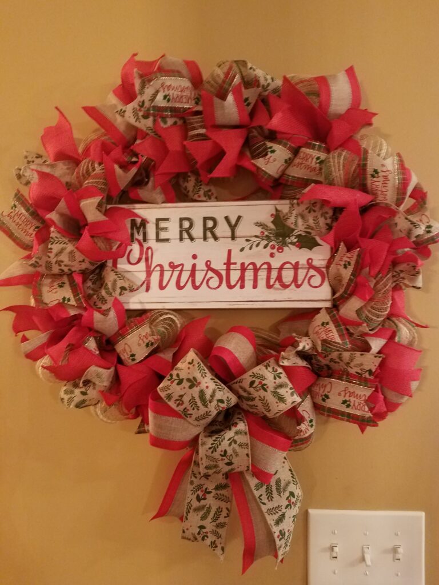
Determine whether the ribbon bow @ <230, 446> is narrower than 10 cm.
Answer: Nope.
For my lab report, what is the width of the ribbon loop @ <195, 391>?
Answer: Roughly 6.8 cm.
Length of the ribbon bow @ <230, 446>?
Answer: Somewhere around 30.9 cm.
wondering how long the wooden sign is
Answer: It comes to about 30.0 cm.
